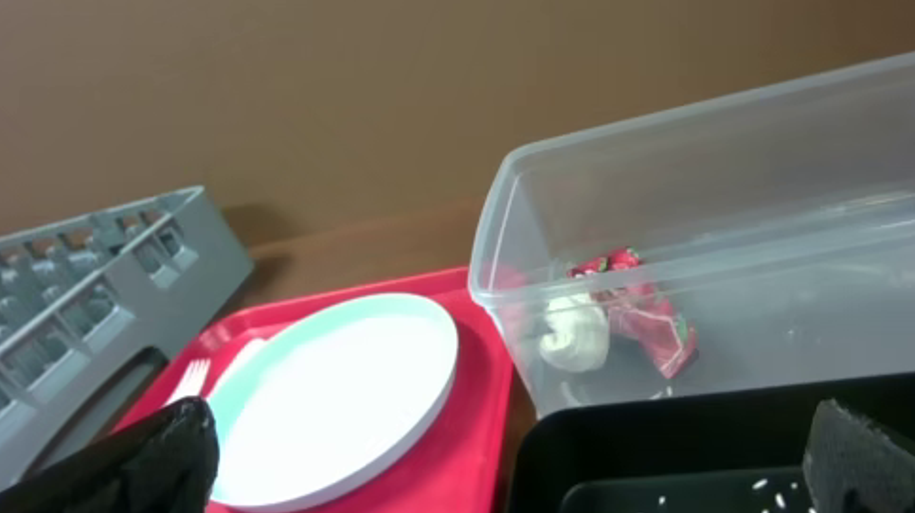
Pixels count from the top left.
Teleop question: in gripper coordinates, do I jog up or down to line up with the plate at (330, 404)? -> down
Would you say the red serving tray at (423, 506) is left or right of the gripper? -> left
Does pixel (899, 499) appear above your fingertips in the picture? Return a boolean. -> false
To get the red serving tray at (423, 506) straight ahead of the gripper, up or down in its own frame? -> down
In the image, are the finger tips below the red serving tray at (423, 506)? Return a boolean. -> false
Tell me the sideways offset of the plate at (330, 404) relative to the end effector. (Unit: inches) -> 4.8 inches to the left
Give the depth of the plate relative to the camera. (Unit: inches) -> approx. 16.0 inches
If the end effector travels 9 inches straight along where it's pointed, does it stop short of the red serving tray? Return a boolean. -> false
